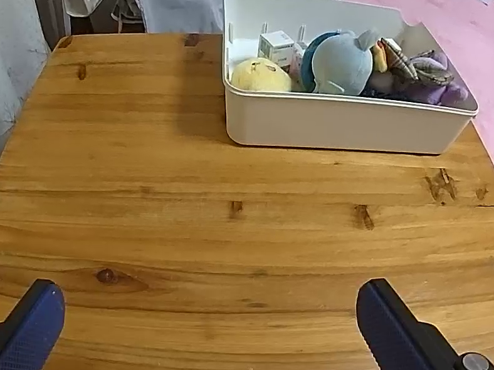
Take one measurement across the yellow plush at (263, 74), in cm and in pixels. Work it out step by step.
Actual span ≈ 7.0 cm
Edge pixels: (231, 73), (289, 75)
Span in pixels = √((289 − 231)² + (75 − 73)²) = 58 px
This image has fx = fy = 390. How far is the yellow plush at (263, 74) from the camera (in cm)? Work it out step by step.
Distance from the camera = focal length × actual span ÷ span in pixels = 390 × 7.0 ÷ 58 = 47.1 cm
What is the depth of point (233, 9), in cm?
53.6
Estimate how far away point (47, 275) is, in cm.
34.1
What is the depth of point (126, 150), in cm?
43.8
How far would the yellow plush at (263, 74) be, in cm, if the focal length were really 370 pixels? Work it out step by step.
Distance from the camera = focal length × actual span ÷ span in pixels = 370 × 7.0 ÷ 58 = 44.7 cm
